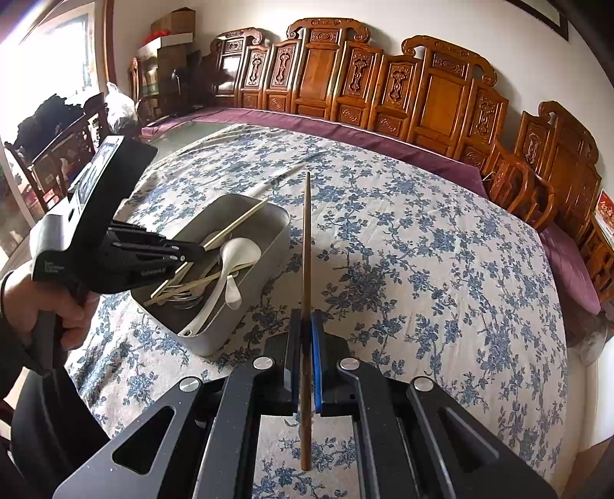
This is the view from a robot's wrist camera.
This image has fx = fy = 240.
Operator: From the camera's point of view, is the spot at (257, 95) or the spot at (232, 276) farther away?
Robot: the spot at (257, 95)
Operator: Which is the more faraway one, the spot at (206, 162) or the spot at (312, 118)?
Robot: the spot at (312, 118)
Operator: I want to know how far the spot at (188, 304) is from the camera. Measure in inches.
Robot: approx. 10.3 inches
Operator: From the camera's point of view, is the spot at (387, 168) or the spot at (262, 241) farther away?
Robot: the spot at (387, 168)
